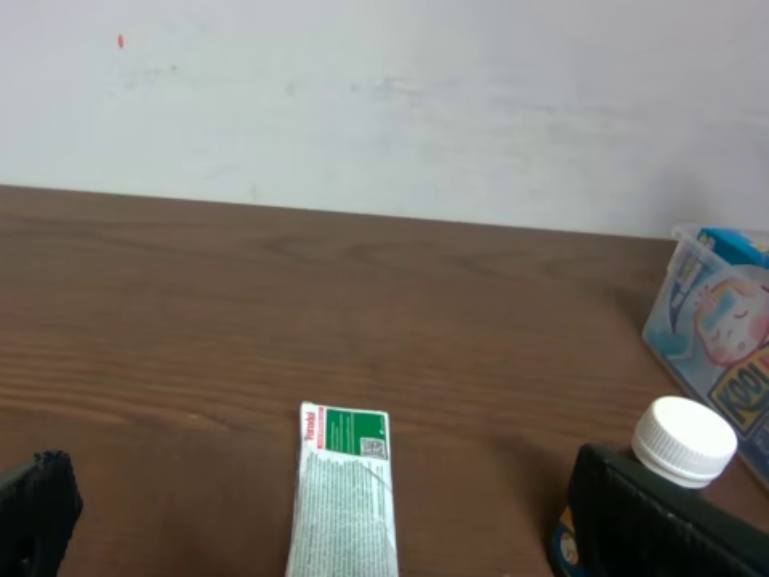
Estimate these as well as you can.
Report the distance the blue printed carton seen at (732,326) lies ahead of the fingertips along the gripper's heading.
Close to 23.1 centimetres.
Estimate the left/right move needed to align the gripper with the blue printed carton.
From here, 28.3 centimetres to the right.
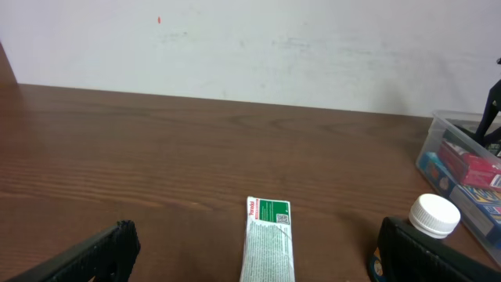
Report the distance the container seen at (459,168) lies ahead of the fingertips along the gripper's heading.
Close to 22.3 centimetres.
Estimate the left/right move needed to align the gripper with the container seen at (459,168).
From here, 28.3 centimetres to the right.
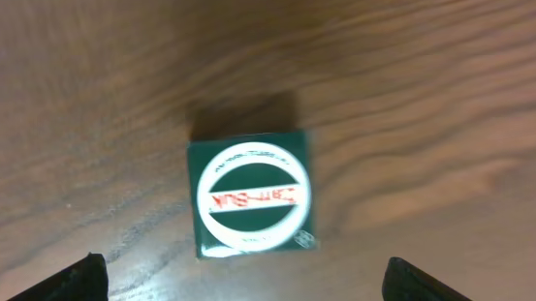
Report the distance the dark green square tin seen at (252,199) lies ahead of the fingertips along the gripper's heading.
Close to 6.4 centimetres.
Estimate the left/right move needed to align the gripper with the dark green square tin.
From here, 0.4 centimetres to the right.
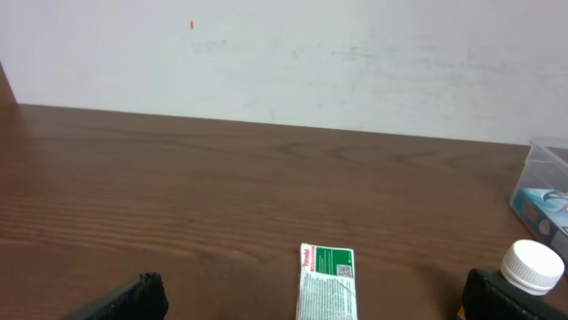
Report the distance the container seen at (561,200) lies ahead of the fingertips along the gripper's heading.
Close to 24.0 centimetres.
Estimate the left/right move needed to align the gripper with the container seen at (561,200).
From here, 29.3 centimetres to the right.
